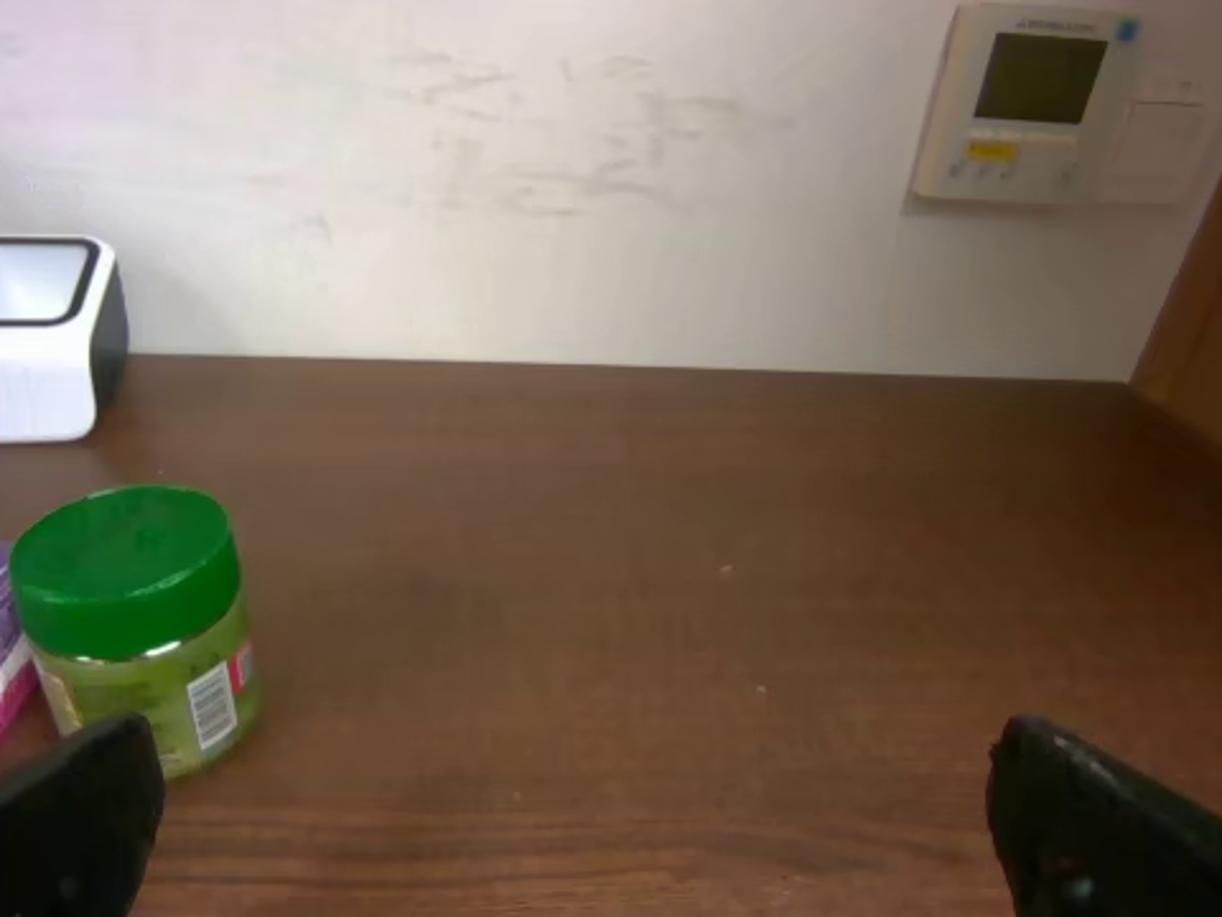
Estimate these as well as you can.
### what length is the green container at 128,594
about 9.8 centimeters

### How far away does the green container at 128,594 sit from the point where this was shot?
about 24.4 centimeters

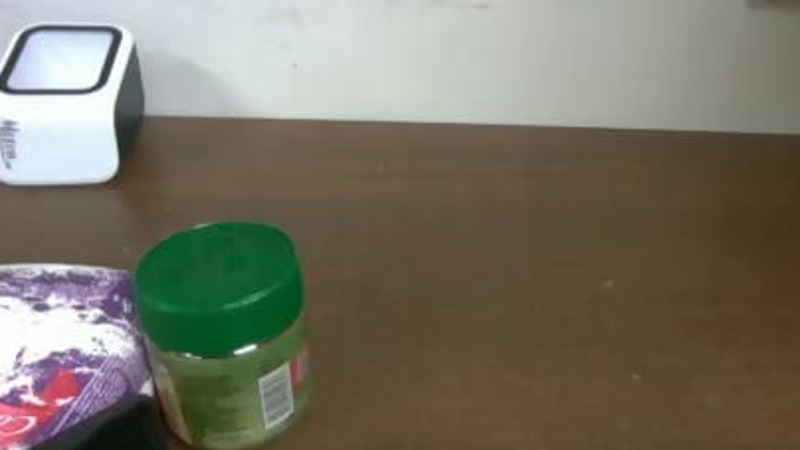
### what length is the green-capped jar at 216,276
about 10.0 centimeters

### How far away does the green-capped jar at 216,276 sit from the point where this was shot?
about 26.4 centimeters

